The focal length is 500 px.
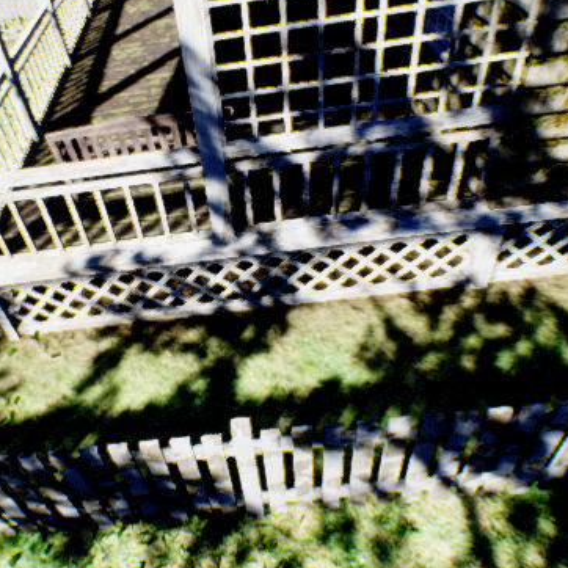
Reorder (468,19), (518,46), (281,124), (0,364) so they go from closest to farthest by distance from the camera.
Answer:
(518,46)
(468,19)
(0,364)
(281,124)

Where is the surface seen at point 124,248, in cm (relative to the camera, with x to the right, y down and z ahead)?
(-153, -34, 461)

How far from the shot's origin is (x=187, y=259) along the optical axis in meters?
4.62

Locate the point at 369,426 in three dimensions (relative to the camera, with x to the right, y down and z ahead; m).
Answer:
(0.48, 0.82, 3.32)

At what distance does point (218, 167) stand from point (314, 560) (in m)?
3.01

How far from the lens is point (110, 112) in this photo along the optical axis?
262 inches

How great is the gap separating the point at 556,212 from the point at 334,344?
2296 millimetres

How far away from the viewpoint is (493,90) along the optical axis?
4.36 metres

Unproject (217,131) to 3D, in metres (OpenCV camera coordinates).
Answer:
(-0.53, -1.21, 3.79)

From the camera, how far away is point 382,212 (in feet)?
15.8

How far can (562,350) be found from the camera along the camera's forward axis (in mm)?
5208

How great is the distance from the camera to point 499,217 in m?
4.81

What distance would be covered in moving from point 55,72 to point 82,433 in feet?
18.9

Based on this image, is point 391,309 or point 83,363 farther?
point 391,309

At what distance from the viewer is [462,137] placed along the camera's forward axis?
429cm

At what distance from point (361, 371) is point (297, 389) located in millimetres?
632

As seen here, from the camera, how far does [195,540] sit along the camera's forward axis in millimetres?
4109

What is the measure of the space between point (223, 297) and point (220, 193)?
1449mm

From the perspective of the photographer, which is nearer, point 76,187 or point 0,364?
point 76,187

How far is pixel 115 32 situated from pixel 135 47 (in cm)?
110

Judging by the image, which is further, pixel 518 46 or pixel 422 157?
pixel 422 157

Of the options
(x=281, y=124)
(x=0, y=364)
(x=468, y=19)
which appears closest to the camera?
(x=468, y=19)

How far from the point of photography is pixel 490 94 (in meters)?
4.42
